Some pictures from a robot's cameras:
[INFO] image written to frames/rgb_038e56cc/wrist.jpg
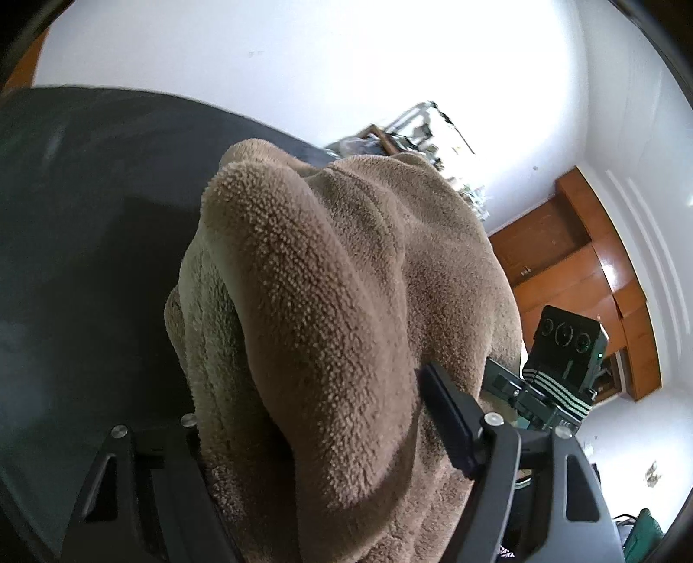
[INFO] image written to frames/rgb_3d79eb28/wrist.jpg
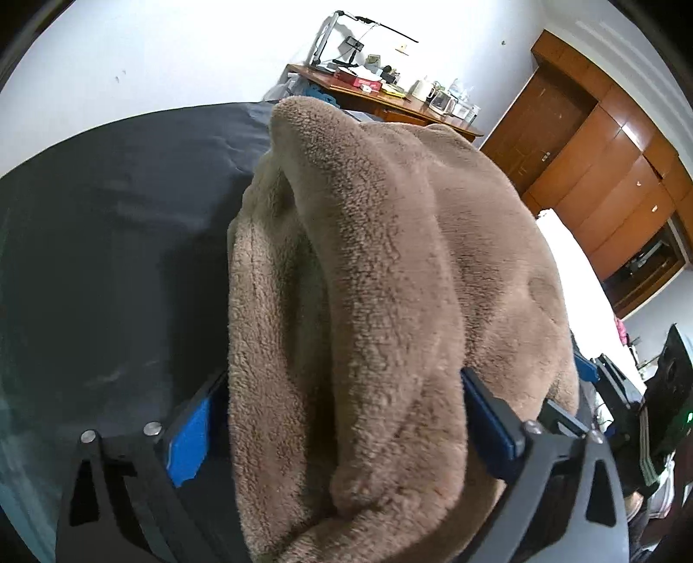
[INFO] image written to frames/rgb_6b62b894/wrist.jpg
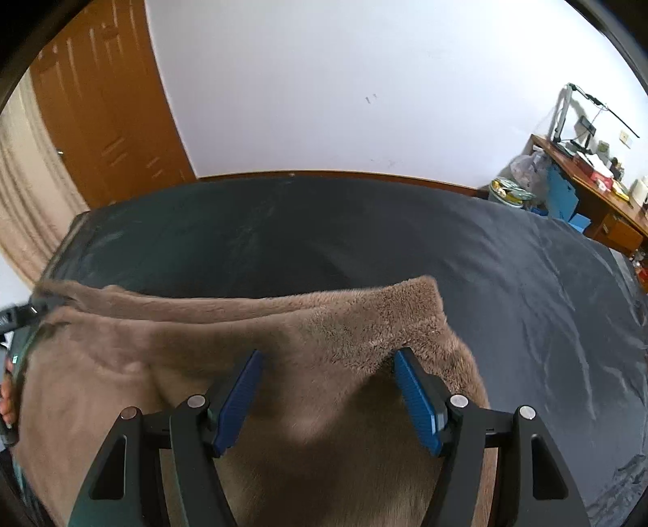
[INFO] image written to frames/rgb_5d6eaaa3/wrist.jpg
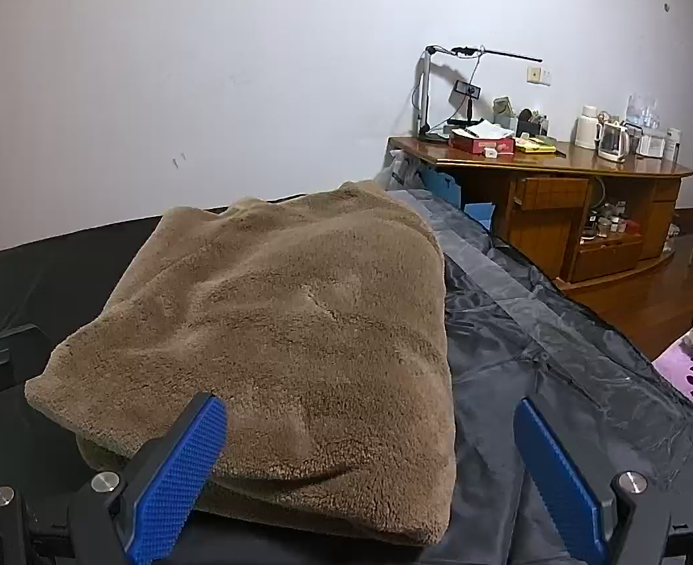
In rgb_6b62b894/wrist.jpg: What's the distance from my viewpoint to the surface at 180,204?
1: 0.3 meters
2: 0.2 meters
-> 1
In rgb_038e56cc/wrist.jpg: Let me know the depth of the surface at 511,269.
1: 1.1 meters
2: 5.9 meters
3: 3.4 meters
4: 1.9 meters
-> 3
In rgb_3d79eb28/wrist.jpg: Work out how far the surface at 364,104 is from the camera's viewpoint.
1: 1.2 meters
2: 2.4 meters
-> 1
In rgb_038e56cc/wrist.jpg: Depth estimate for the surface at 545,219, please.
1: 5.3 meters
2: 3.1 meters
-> 2
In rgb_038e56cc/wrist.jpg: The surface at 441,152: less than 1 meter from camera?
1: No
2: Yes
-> 1
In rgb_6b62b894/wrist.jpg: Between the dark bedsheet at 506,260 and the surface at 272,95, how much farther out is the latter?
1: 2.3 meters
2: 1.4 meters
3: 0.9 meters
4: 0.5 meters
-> 3
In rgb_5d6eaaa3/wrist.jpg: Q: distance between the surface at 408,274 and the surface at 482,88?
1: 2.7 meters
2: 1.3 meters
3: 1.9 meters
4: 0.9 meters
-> 3
